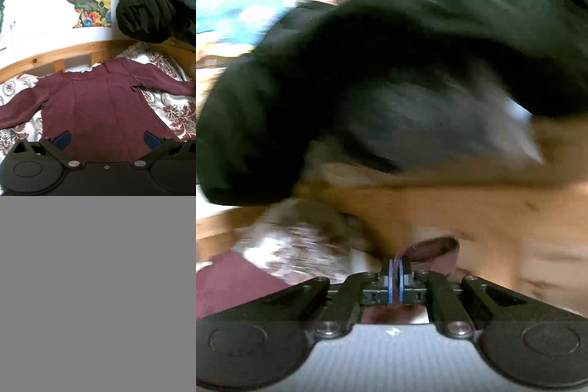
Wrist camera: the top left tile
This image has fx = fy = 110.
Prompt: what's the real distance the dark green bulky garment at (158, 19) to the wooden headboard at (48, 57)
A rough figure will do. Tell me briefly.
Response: My estimate is 52 cm.

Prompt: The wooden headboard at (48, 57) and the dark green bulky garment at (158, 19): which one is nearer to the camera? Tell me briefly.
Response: the dark green bulky garment

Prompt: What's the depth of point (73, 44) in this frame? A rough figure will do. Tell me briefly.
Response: About 54 cm from the camera.

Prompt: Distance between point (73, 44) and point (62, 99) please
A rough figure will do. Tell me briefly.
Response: Around 32 cm.

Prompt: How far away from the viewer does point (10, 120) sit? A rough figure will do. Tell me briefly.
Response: About 28 cm.

